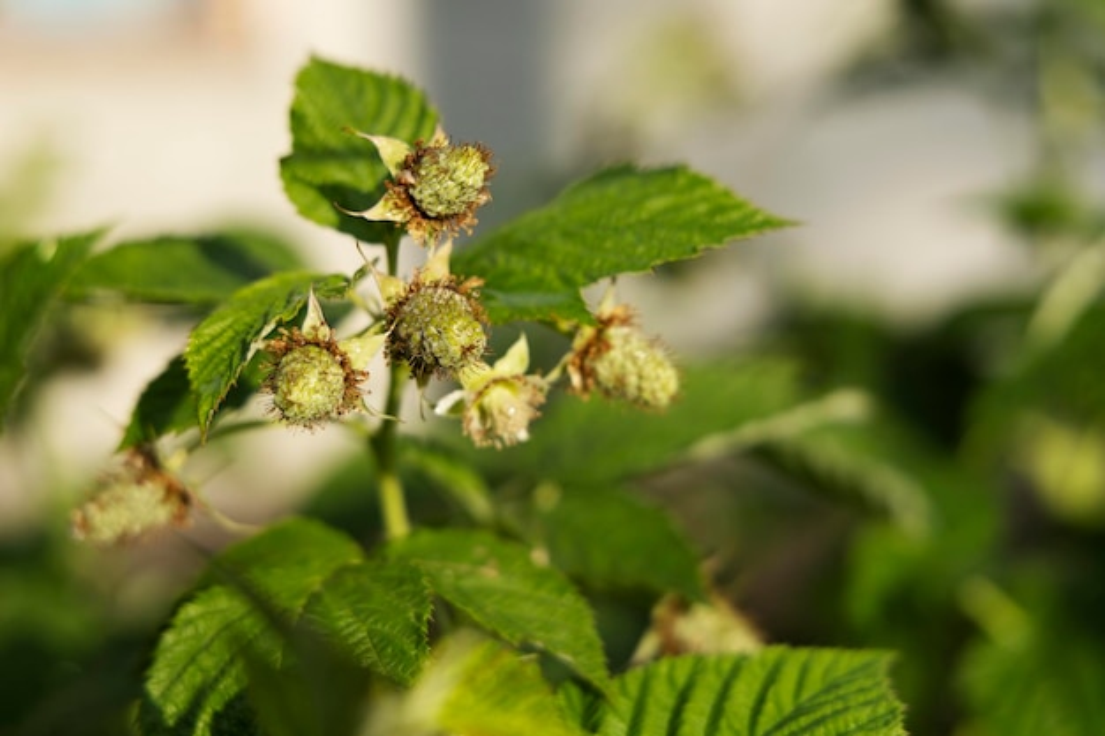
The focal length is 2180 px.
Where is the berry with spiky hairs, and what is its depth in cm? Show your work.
Pixel: (622, 362)
Endpoints: (578, 334), (676, 394)
Size in the image = √((676 - 578)² + (394 - 334)²) = 115 px
Physical size ≈ 1.7 cm
Depth = focal length × physical size / size in the image = 2180 × 1.7 / 115 = 32.2 cm
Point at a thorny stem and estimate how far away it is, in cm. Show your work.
Pixel: (390, 438)
Endpoints: (390, 537), (394, 237)
Size in the image = √((394 - 390)² + (537 - 237)²) = 300 px
Physical size ≈ 4.6 cm
Depth = focal length × physical size / size in the image = 2180 × 4.6 / 300 = 33.4 cm
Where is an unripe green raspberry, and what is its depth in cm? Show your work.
Pixel: (431, 186)
Endpoints: (343, 209), (489, 179)
Size in the image = √((489 - 343)² + (209 - 179)²) = 149 px
Physical size ≈ 2.1 cm
Depth = focal length × physical size / size in the image = 2180 × 2.1 / 149 = 30.7 cm
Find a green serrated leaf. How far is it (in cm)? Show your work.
Pixel: (604, 237)
Endpoints: (456, 272), (788, 223)
Size in the image = √((788 - 456)² + (272 - 223)²) = 336 px
Physical size ≈ 4.9 cm
Depth = focal length × physical size / size in the image = 2180 × 4.9 / 336 = 31.8 cm
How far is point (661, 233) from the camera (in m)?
0.318
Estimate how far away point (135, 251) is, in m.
0.342
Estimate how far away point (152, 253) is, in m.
0.342
